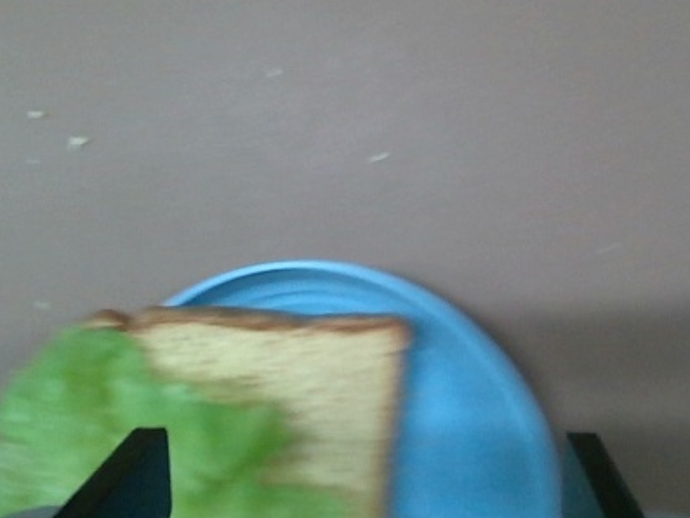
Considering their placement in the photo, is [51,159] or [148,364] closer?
[148,364]

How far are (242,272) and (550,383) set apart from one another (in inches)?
5.25

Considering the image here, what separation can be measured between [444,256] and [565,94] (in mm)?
84

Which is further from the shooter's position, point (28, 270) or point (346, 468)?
point (28, 270)

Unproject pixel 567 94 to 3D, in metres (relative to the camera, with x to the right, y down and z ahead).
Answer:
(0.092, -0.068, 0.267)

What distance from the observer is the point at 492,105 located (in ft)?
0.90

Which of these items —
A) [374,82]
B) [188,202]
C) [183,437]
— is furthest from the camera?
[188,202]

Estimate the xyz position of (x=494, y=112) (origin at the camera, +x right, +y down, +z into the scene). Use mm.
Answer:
(63, -62, 274)

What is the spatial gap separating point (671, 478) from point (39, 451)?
253 mm

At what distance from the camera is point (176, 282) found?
1.018 ft

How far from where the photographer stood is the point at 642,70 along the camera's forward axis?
260 mm

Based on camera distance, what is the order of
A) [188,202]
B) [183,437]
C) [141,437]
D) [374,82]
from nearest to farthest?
[141,437], [183,437], [374,82], [188,202]

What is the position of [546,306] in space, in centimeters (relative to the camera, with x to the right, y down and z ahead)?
(8.3, 2.0, 27.3)

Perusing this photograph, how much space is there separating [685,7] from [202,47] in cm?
20.9

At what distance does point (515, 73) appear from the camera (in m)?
0.27

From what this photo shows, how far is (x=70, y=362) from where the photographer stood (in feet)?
0.93

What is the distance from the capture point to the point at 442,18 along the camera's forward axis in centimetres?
27.8

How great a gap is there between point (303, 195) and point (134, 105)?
90 mm

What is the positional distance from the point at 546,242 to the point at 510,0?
0.10 meters

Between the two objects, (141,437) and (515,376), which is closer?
(141,437)

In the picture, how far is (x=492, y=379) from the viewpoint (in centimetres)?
27.1

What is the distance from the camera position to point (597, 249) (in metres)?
0.27

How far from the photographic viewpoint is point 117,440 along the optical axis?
0.894ft
